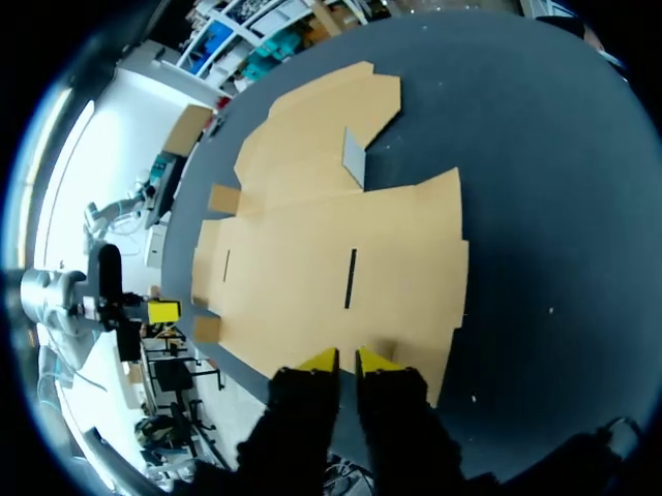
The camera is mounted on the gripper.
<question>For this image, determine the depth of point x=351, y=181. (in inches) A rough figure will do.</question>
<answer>7in from the camera.</answer>
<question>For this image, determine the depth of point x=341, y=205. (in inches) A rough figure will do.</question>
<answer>7in from the camera.</answer>
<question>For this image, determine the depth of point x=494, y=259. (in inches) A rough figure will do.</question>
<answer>4in from the camera.</answer>
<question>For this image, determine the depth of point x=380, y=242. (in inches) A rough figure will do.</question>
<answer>6in from the camera.</answer>
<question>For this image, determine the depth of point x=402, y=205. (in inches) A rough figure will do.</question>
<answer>6in from the camera.</answer>
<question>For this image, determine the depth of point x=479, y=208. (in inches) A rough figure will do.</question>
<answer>5in from the camera.</answer>
